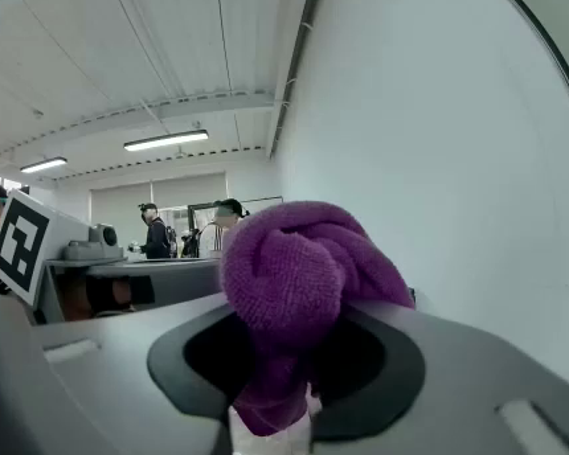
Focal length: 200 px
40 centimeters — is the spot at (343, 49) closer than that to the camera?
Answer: No
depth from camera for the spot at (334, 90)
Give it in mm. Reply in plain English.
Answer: The camera is separated from the spot at (334, 90) by 1095 millimeters.
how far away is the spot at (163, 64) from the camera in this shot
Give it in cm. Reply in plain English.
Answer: The distance from the camera to the spot at (163, 64) is 141.8 centimeters.
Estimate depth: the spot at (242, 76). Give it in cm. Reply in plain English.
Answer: The z-distance from the camera to the spot at (242, 76) is 183.9 centimeters.
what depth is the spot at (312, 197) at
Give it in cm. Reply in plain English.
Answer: The distance between the lens and the spot at (312, 197) is 209.7 centimeters.
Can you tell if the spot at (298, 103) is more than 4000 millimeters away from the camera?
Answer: No
